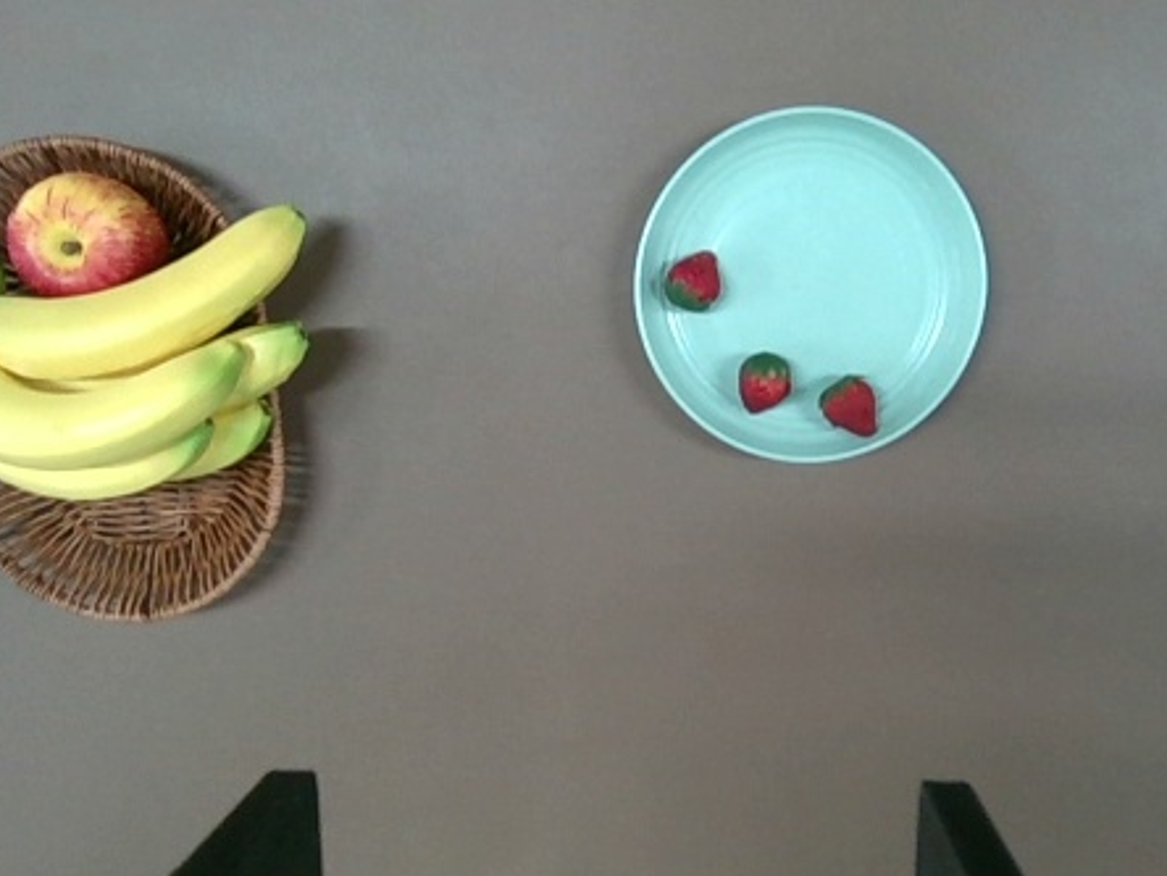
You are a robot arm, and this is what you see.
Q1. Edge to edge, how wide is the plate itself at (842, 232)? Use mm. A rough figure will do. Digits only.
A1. 198

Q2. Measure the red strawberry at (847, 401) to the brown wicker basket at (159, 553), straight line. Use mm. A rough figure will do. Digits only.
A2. 428

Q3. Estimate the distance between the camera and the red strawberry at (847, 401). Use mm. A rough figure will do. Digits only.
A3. 583

